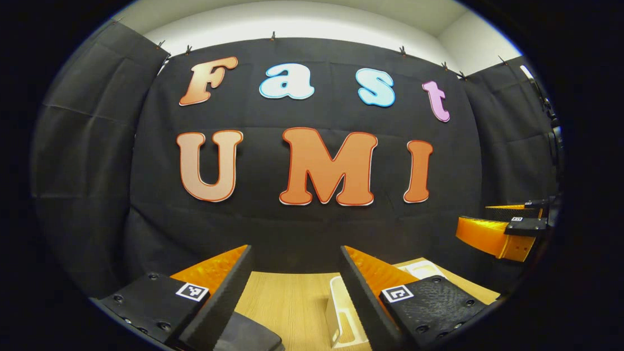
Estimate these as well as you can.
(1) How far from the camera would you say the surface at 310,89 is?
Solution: Close to 70.6 cm.
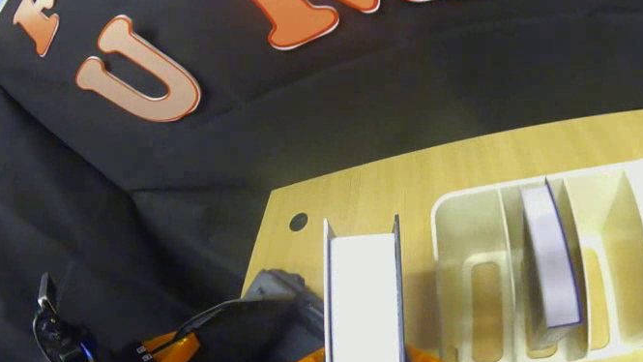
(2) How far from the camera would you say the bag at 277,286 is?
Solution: Close to 58.3 cm.
